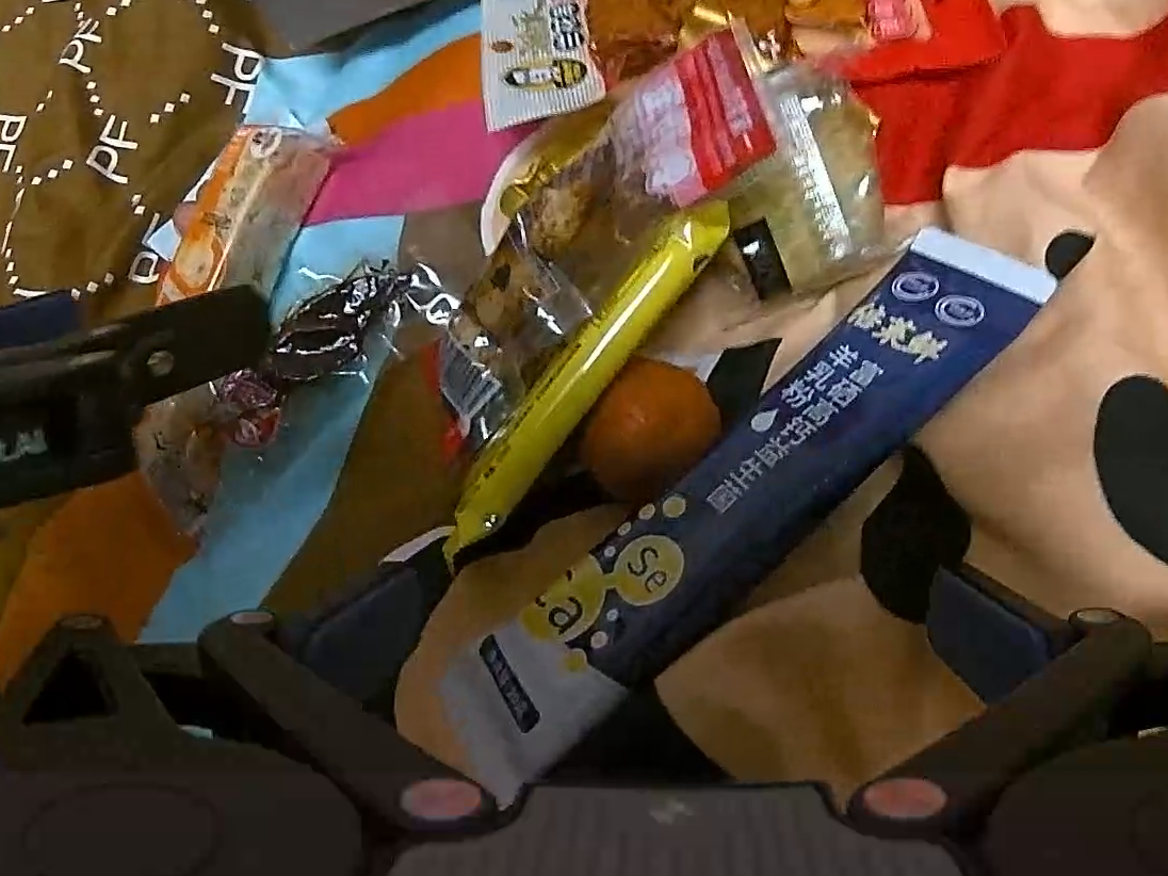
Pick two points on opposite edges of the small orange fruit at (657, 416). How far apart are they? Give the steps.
Physical size ≈ 3.6 cm
Edges: (596, 478), (697, 377)
Size in pixels = sqrt((697 - 596)^2 + (478 - 377)^2) = 143 px
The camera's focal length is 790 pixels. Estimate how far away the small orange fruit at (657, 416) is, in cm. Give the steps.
Depth = focal length * physical size / size in pixels = 790 * 3.6 / 143 = 19.9 cm
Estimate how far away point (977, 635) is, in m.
0.107
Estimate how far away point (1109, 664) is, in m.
0.074
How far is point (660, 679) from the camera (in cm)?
15.2
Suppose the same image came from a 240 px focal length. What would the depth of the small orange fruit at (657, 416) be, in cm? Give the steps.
Depth = focal length * physical size / size in pixels = 240 * 3.6 / 143 = 6.0 cm
